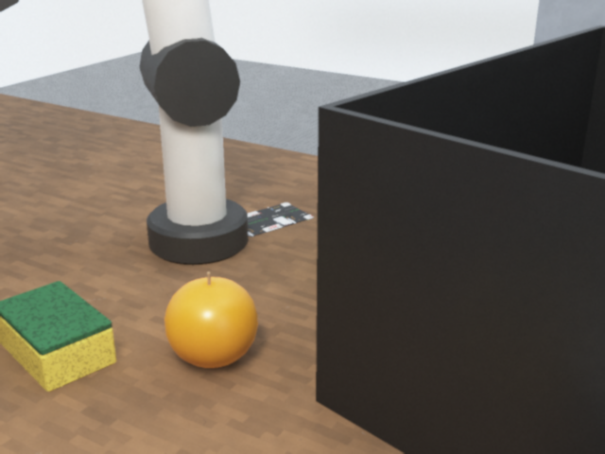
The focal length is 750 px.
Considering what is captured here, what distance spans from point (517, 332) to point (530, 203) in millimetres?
74

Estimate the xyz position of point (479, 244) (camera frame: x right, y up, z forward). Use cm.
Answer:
(9.5, -0.9, 40.0)

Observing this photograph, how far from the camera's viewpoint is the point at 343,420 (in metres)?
0.524

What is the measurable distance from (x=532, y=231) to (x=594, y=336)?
60 mm

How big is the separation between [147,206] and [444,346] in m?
0.517

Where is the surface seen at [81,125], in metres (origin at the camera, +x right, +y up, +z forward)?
(-0.347, 0.160, 1.170)

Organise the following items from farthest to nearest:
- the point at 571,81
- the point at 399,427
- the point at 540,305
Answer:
the point at 571,81
the point at 399,427
the point at 540,305

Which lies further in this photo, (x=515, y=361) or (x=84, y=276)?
(x=84, y=276)

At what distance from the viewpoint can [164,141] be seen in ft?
2.352

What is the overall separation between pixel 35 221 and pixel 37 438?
1.242ft

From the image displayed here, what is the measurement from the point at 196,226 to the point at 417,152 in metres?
0.371

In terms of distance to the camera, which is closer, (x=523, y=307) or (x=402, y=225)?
(x=523, y=307)

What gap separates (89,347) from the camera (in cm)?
56.3

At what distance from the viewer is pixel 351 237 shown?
46.7 centimetres

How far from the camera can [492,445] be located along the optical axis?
0.437 m

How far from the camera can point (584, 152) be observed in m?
0.758

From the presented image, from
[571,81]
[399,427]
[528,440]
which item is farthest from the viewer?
[571,81]

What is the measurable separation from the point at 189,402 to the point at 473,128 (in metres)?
0.300

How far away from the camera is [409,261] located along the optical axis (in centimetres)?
43.9

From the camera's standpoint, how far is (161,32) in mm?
664

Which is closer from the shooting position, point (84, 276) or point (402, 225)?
point (402, 225)

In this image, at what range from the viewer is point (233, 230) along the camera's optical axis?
0.740 metres

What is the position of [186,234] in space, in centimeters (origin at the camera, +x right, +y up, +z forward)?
(-11.3, -0.7, 72.4)
